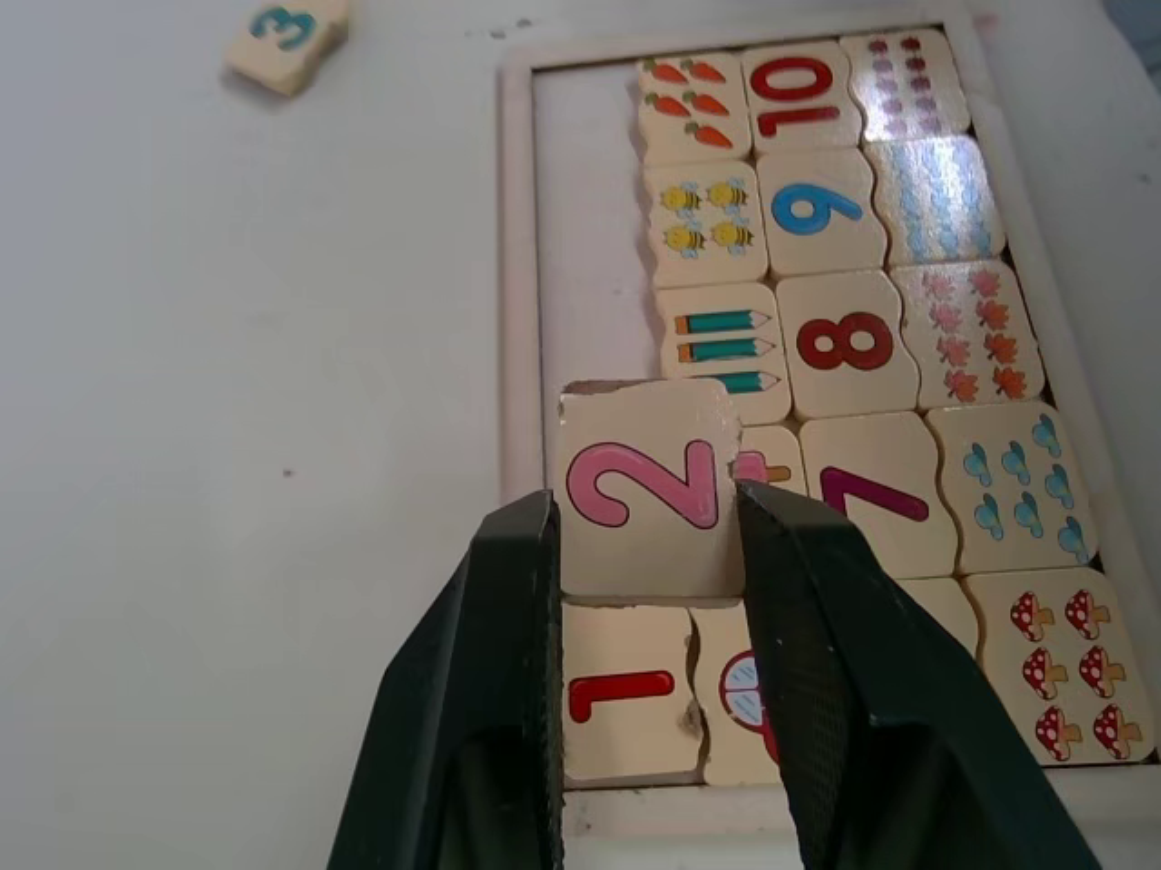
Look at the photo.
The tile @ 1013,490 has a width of 30 mm.
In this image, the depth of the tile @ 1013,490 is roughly 150 mm.
